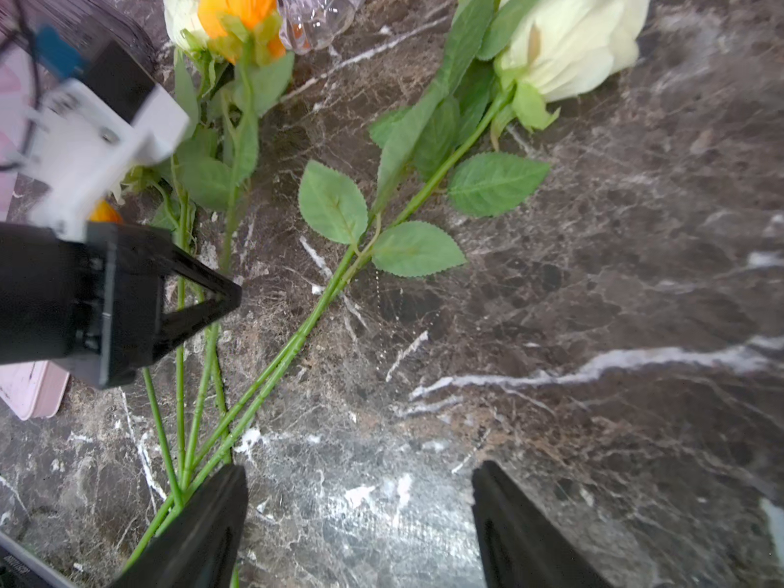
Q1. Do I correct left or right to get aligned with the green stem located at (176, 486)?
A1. left

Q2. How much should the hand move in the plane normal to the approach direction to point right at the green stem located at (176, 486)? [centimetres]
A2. 13.8 cm left / 14.9 cm down

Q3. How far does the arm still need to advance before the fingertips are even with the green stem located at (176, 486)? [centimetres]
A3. 10.1 cm

